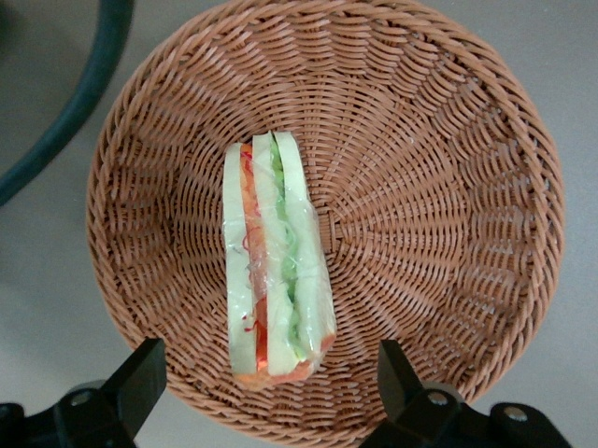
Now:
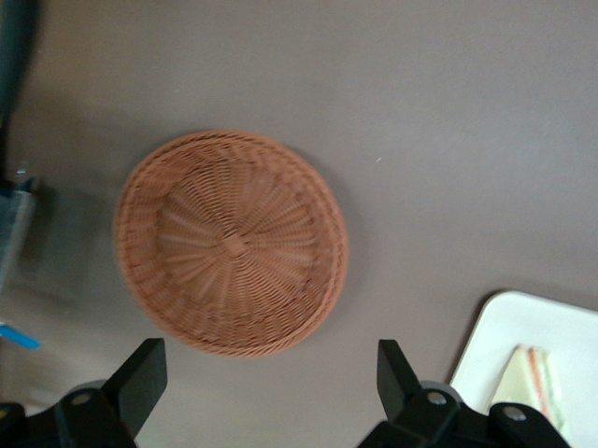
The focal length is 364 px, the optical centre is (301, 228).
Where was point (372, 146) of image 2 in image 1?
out of view
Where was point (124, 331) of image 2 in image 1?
[54, 306]
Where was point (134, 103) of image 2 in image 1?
out of view
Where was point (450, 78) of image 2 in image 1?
out of view
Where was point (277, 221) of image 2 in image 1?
[407, 221]
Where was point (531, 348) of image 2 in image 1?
out of view
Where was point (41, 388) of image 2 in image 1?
out of view
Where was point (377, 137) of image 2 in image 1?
out of view
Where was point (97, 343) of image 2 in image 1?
out of view
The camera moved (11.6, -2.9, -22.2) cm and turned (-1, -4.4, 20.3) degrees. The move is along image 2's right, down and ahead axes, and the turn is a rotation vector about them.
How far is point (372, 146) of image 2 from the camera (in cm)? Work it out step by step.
In image 1: out of view, so can't triangulate
Depth ~ 44.6 cm
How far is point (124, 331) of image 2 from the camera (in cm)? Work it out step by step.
In image 1: (54, 306)
Lens distortion: small
Corrected for the turn = (54, 306) rotated by (1, 4.4, -20.3) degrees = (132, 368)
Disparity in y = 368 - 331 = 37 px
Pixels from centre = 368 - 228 = 140 px
Depth = (focal length * move down - pixels from centre * move ahead) / disparity = (364 * (-2.9) - 140 * (-22.2)) / 37 = (-1055.6 - (-3108)) / 37 = 2052.4 / 37 = 55.5 cm
